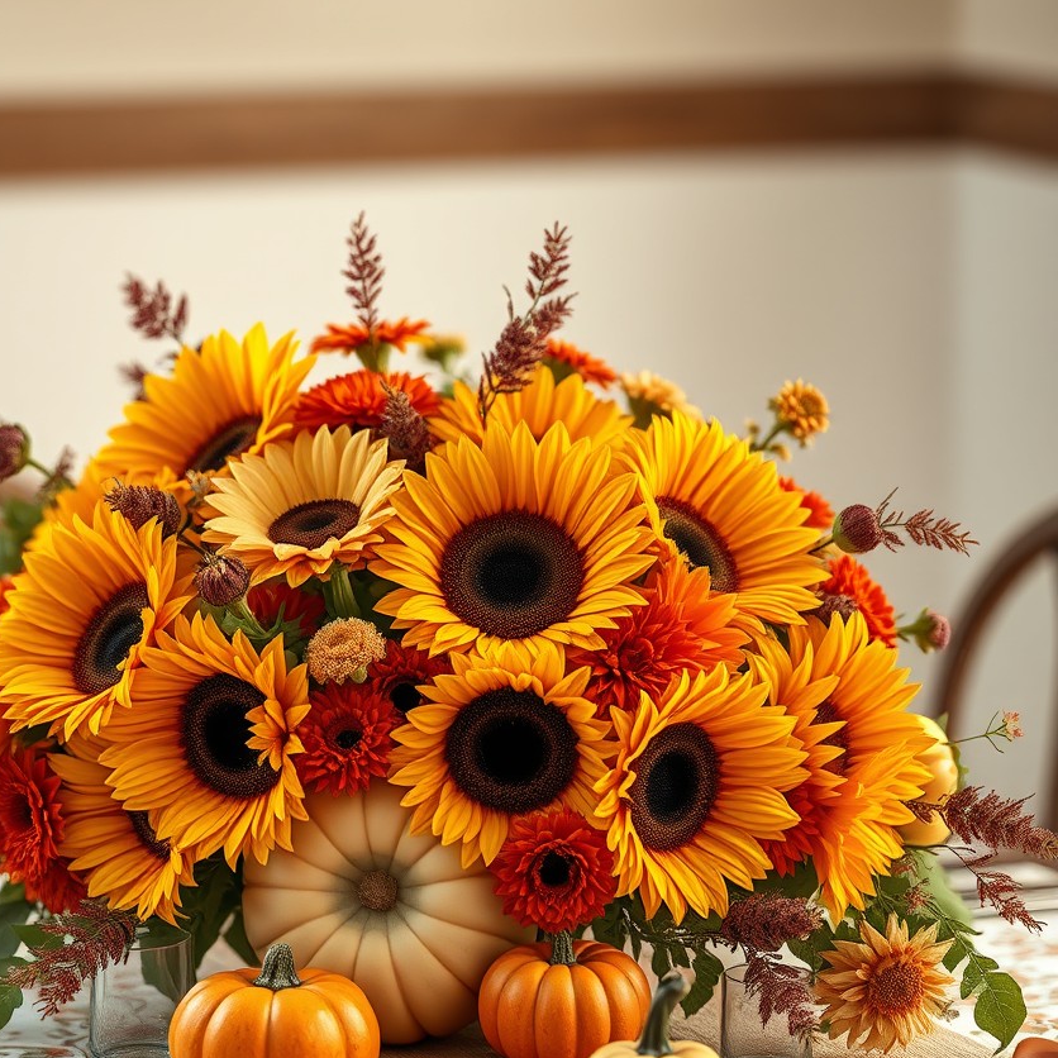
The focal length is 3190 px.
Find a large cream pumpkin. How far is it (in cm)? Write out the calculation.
Location: (381, 910)
Endpoints: (272, 851), (480, 983)
Size in the image = sqrt((480 - 272)^2 + (983 - 851)^2) = 246 px
True size ≈ 11.2 cm
Depth = focal length * true size / size in the image = 3190 * 11.2 / 246 = 145.2 cm
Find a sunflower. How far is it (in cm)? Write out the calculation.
Location: (846, 753)
Endpoints: (835, 615), (858, 905)
Size in the image = sqrt((858 - 835)^2 + (905 - 615)^2) = 291 px
True size ≈ 13.2 cm
Depth = focal length * true size / size in the image = 3190 * 13.2 / 291 = 144.7 cm
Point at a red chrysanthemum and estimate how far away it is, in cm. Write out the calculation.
Location: (31, 829)
Endpoints: (9, 754), (55, 913)
Size in the image = sqrt((55 - 9)^2 + (913 - 754)^2) = 166 px
True size ≈ 7.7 cm
Depth = focal length * true size / size in the image = 3190 * 7.7 / 166 = 148.0 cm
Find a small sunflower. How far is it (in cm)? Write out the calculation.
Location: (513, 544)
Endpoints: (375, 572), (642, 510)
Size in the image = sqrt((642 - 375)^2 + (572 - 510)^2) = 274 px
True size ≈ 12.5 cm
Depth = focal length * true size / size in the image = 3190 * 12.5 / 274 = 145.5 cm
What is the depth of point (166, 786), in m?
1.44
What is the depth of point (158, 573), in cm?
145.5
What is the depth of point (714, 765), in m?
1.43
